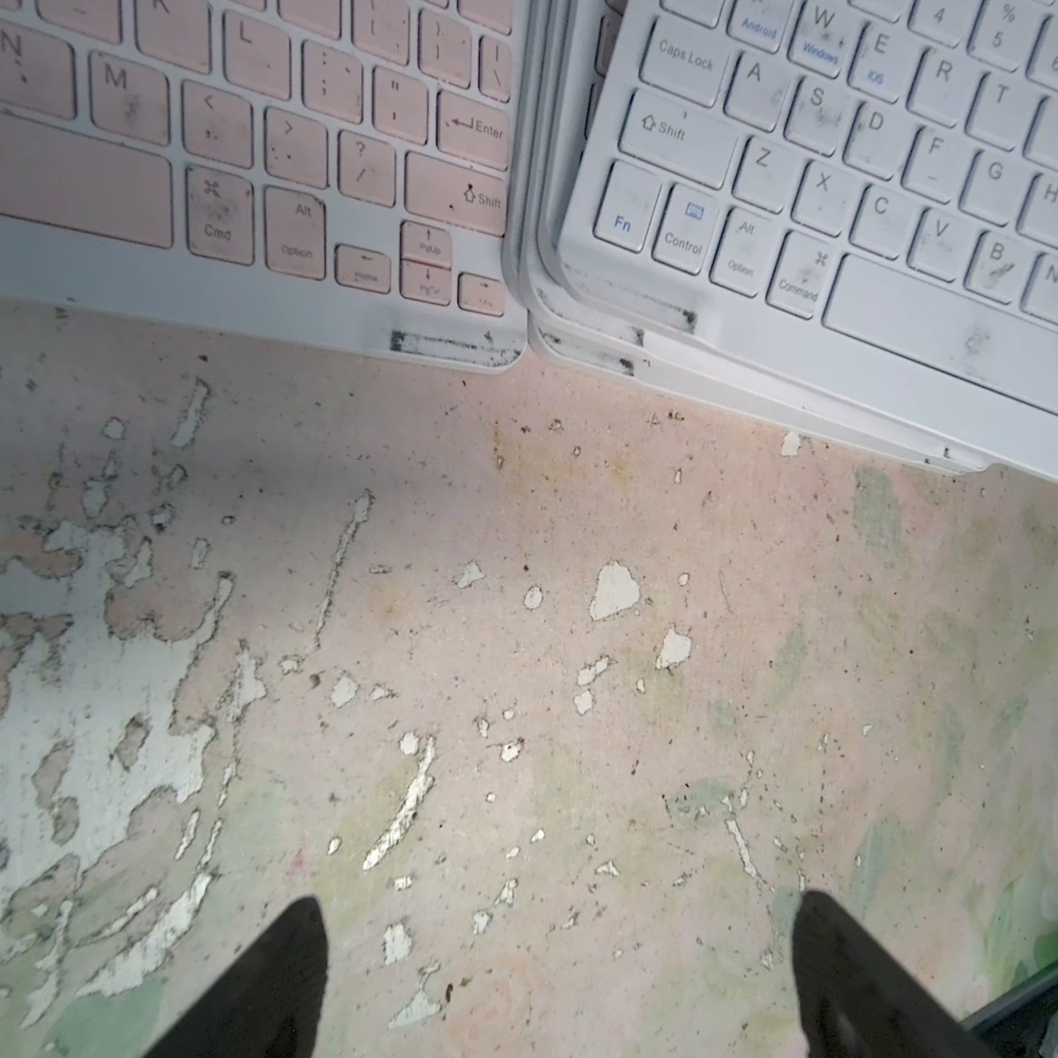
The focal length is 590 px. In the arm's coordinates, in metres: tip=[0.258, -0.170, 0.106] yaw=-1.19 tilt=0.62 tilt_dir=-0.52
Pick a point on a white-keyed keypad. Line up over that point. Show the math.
White-keyed keypad: pixel (1014, 200)
Spot straight below the gripper: (411, 706)
Error right in the picture ≈ 0.158 m
Error up in the picture ≈ 0.137 m
Picture right, in the arm's axes = (cos(yaw), sin(yaw)) = (cos(-1.19), sin(-1.19)) = (0.372, -0.928)
Picture up, in the arm's axes = (-sin(yaw), cos(yaw)) = (0.928, 0.372)
Move = error right · picture right + error up · picture up = 0.158 · (0.372, -0.928) + 0.137 · (0.928, 0.372) = (0.186, -0.096) m
Goal = tip + move = (0.258, -0.170) + (0.186, -0.096) = (0.444, -0.266) m
Distance to move = √(0.186² + (-0.096)²) = 0.209 m
Lined up before the move (within 0.02 m)? 0.209 ≥ 0.02, so no
